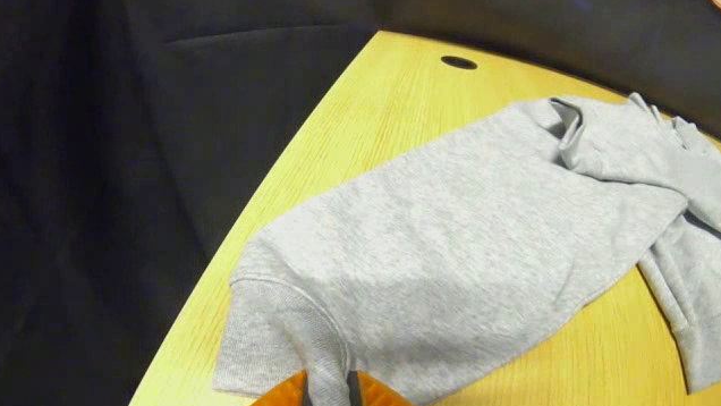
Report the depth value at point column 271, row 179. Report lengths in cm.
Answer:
around 24.5 cm
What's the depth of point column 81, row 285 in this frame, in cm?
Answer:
around 37.1 cm
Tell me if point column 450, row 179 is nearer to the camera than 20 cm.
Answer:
no
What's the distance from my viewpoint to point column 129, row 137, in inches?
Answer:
around 18.4 in
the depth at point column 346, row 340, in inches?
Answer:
around 5.8 in
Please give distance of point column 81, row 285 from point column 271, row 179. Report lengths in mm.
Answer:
around 365 mm
